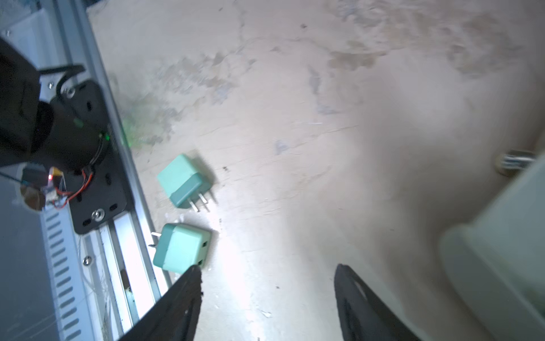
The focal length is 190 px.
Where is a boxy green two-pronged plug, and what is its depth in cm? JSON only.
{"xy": [184, 183], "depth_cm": 21.0}
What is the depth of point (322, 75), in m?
0.251
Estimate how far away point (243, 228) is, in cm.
21.9
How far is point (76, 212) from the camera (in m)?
0.231
